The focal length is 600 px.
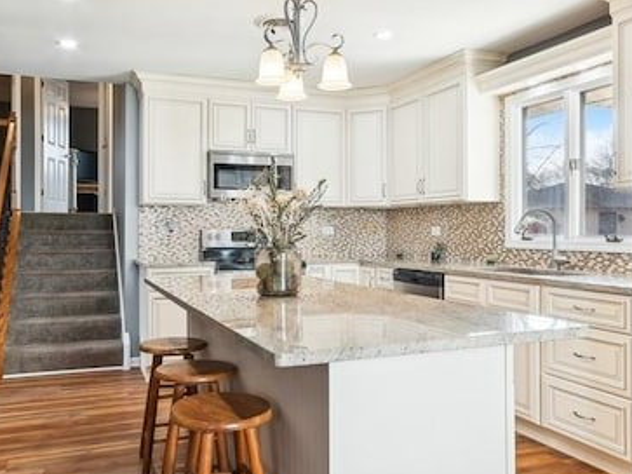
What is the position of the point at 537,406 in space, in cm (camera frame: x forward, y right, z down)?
(347, 124, 96)

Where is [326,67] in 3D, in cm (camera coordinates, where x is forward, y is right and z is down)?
(263, 4, -74)

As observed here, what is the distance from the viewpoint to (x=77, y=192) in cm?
968

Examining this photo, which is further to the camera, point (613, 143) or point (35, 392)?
point (35, 392)

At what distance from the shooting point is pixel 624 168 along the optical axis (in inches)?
125

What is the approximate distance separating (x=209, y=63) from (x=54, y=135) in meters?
4.51

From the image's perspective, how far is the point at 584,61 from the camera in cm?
362

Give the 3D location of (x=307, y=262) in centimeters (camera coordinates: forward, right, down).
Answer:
(547, -8, 23)

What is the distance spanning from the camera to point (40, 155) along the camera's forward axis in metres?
7.77

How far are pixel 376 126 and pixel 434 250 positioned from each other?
1264 millimetres

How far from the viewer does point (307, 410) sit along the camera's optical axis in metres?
1.79

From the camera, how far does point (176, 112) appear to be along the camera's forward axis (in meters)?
5.03

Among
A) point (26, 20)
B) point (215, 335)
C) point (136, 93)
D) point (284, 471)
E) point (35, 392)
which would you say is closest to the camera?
point (284, 471)

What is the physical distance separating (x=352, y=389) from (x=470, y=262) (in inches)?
135

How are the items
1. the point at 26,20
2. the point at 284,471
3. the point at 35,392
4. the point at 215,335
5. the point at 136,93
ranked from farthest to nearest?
1. the point at 136,93
2. the point at 35,392
3. the point at 26,20
4. the point at 215,335
5. the point at 284,471

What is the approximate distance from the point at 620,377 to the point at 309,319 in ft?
6.06

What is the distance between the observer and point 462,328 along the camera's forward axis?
5.73 feet

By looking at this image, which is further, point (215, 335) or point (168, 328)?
point (168, 328)

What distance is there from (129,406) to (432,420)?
293 centimetres

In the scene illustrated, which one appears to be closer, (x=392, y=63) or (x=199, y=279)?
(x=199, y=279)

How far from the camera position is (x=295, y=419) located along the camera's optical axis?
1.89m

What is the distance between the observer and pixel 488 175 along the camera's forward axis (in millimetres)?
4583

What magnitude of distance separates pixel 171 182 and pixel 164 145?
31 centimetres
